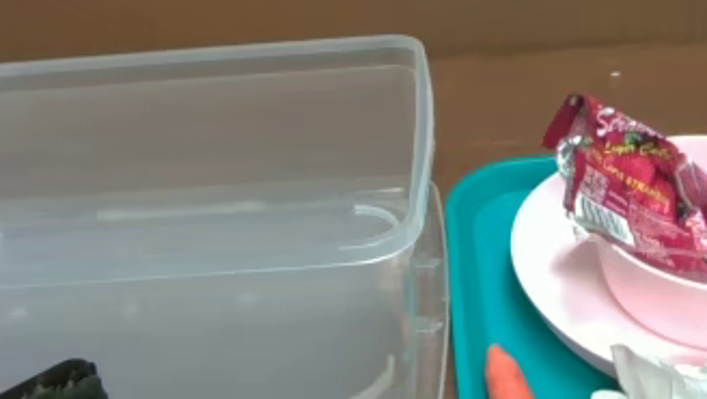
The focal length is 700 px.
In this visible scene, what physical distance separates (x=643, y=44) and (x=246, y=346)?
1.508 feet

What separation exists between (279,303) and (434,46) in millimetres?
401

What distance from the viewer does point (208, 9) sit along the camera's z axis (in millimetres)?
604

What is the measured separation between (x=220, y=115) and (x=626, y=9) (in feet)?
1.179

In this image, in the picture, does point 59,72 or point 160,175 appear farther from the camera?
point 160,175

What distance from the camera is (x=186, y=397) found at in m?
0.290

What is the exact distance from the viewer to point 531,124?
0.487 metres

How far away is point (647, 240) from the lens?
302mm

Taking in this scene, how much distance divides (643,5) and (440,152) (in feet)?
0.793

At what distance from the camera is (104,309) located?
0.257 m

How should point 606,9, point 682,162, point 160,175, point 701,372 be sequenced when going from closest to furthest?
point 701,372
point 682,162
point 160,175
point 606,9

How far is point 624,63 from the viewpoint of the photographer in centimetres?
54.6

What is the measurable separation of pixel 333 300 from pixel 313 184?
0.616 feet

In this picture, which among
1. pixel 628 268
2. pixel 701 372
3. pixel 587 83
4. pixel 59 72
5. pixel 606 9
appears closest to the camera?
pixel 701 372

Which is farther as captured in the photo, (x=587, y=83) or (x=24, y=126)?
(x=587, y=83)

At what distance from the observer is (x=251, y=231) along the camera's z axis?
0.420m

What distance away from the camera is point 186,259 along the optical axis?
1.339 ft

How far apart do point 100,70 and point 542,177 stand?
0.841 feet

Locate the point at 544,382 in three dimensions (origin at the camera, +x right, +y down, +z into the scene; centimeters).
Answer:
(8.2, 7.8, 29.6)

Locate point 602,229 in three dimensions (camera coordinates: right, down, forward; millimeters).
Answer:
(107, 13, 292)

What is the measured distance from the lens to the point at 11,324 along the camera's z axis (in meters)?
0.269

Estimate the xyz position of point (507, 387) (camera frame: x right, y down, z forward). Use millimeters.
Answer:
(62, 75, 281)

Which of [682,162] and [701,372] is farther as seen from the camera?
[682,162]
